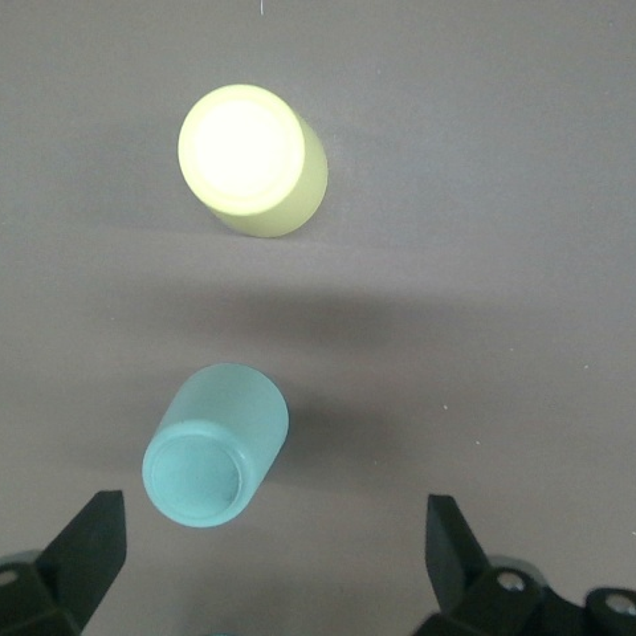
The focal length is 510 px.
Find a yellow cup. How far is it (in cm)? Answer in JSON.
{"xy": [251, 158], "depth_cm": 22.6}
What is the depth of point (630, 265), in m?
0.309
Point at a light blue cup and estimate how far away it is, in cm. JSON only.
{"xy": [221, 433], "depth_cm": 24.6}
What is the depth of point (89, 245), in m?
0.315
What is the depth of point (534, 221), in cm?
30.6
